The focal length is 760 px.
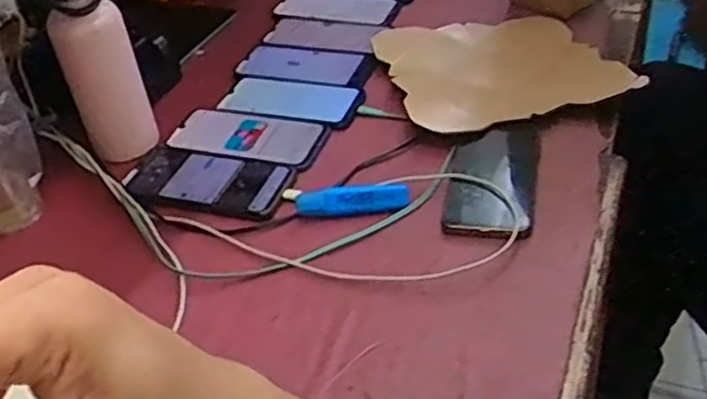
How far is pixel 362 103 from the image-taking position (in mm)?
862

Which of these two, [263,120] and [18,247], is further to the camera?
[263,120]

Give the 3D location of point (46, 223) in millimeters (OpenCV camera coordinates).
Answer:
(-302, 24, 745)

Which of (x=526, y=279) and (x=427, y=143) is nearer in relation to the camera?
(x=526, y=279)

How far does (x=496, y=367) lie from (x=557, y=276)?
0.367 ft

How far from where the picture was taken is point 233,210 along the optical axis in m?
0.728

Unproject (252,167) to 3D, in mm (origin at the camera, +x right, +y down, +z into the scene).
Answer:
(-104, -32, 778)

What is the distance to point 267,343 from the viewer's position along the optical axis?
612mm

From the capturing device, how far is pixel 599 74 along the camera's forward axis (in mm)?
860

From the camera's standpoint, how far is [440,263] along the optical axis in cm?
63.4

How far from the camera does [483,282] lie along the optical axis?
24.25 inches

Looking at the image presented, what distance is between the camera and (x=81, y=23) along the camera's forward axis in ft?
2.436

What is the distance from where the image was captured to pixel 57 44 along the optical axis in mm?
757

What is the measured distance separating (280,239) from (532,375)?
0.837 ft

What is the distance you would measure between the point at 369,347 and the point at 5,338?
40.2 cm

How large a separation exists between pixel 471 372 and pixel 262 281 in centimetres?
19.9

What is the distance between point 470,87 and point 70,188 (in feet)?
1.595

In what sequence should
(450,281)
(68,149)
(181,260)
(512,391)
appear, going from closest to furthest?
(512,391) < (450,281) < (181,260) < (68,149)

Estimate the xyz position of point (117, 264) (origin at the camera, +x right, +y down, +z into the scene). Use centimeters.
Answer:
(-21.9, 6.1, 70.3)

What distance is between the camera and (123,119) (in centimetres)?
79.5

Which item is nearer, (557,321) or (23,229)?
(557,321)

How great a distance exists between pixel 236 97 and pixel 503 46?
1.054ft

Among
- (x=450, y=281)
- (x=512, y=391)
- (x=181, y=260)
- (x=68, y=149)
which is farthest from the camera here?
(x=68, y=149)
